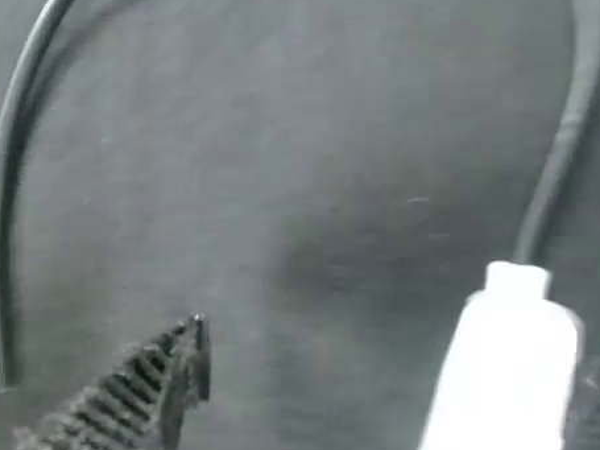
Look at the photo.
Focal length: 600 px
Prompt: Looking at this photo, what's the depth of the plug at 497,403? Answer in a sentence.
Response: Seen from the camera, the plug at 497,403 lies at a depth of 125 millimetres.

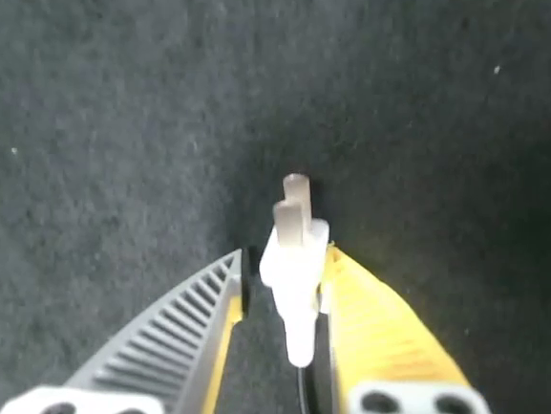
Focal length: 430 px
Prompt: Looking at this photo, what's the depth of the white two-prong plug at 294,260? Answer in a sentence.
Response: Seen from the camera, the white two-prong plug at 294,260 lies at a depth of 107 millimetres.

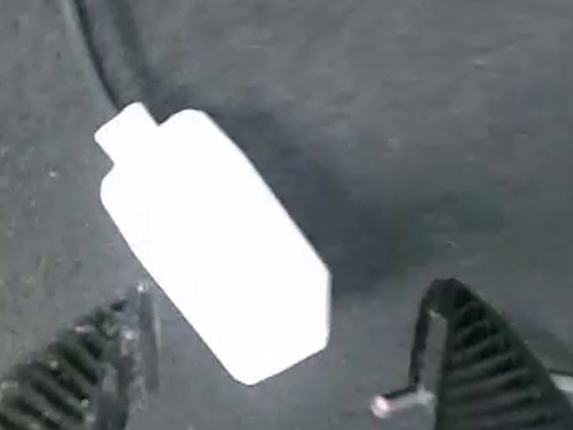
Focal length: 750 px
Prompt: Looking at this photo, what's the depth of the white plug at 214,242? Answer in a sentence.
Response: Seen from the camera, the white plug at 214,242 lies at a depth of 136 millimetres.

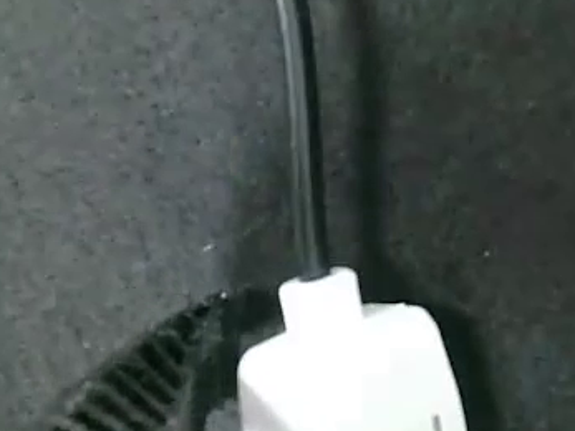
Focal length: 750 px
Prompt: Looking at this photo, what's the depth of the point at 138,15? Answer in a sentence.
Response: Seen from the camera, the point at 138,15 lies at a depth of 109 millimetres.

